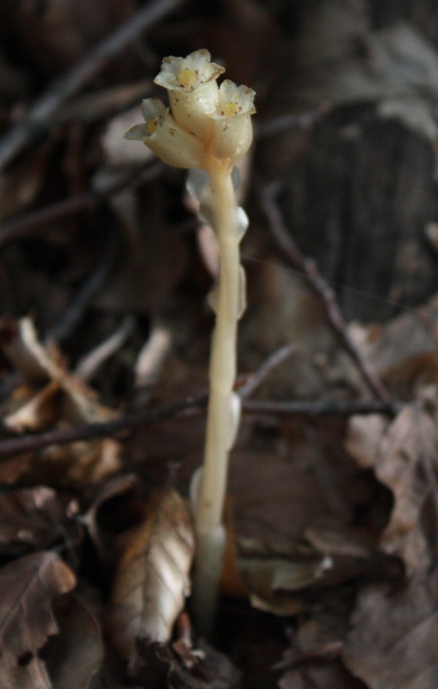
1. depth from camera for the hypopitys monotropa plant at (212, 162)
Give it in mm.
234 millimetres
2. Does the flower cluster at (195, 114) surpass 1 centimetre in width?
yes
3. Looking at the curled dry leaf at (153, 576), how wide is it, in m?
0.018 metres
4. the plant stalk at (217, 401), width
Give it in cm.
0.6 centimetres
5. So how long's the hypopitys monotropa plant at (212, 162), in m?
0.130 metres
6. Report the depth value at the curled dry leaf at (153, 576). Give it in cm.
26.4 centimetres
